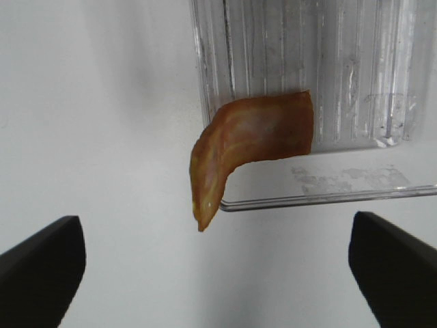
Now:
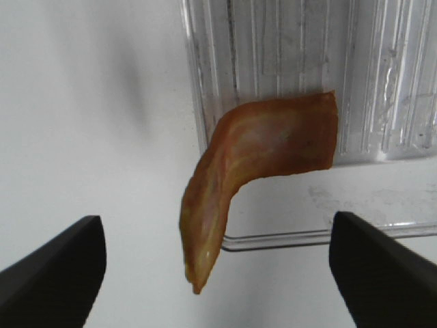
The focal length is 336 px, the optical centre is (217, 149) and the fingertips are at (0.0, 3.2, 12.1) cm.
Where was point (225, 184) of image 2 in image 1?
[223, 160]
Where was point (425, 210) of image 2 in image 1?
[383, 182]
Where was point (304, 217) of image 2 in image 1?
[287, 188]
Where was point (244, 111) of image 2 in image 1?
[238, 104]
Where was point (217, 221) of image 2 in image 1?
[217, 184]
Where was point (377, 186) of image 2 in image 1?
[346, 167]
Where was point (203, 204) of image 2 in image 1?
[206, 162]
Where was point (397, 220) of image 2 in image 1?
[360, 188]
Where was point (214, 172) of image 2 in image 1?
[214, 144]
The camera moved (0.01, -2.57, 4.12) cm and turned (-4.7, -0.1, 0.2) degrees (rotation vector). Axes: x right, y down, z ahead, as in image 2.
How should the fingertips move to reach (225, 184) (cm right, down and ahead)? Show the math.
In image 1: (223, 160)
Lens distortion: small
With the camera's turn undone = (223, 160) rotated by (4.7, 0.1, -0.2) degrees = (224, 132)
Parallax in y = 132 − 184 = -52 px
Pixels from centre = 132 − 149 = -17 px
Depth = (focal length × move down − pixels from centre × move ahead) ÷ parallax = (336 × (-2.57) − (-17) × 4.12) ÷ (-52) = (-863.52 − (-70.04)) ÷ (-52) = -793.48 ÷ (-52) = 15.3 cm
Right of the camera = (x − centre x) × depth ÷ focal length = (225 − 217) × 15.3 ÷ 336 = 0.4 cm
Down from the camera = (y − centre y) × depth ÷ focal length = (184 − 149) × 15.3 ÷ 336 = 1.6 cm
Offset = (right, down, depth) − fingertips = (0.4, 1.6, 15.3) − (0.0, 3.2, 12.1) = (0.4, -1.6, 3.2) cm
Between the fingers? no
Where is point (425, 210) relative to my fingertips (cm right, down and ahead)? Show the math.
In image 1: (383, 182)
Lens distortion: small
With the camera's turn undone = (383, 182) rotated by (4.7, 0.1, -0.2) degrees = (383, 154)
Parallax in y = 154 − 210 = -56 px
Pixels from centre = 154 − 149 = 5 px
Depth = (focal length × move down − pixels from centre × move ahead) ÷ parallax = (336 × (-2.57) − 5 × 4.12) ÷ (-56) = (-863.52 − 20.6) ÷ (-56) = -884.12 ÷ (-56) = 15.8 cm
Right of the camera ≈ 9.6 cm
Down from the camera ≈ 2.9 cm
Offset = (right, down, depth) − fingertips = (9.6, 2.9, 15.8) − (0.0, 3.2, 12.1) = (9.6, -0.3, 3.7) cm
Between the fingers? no
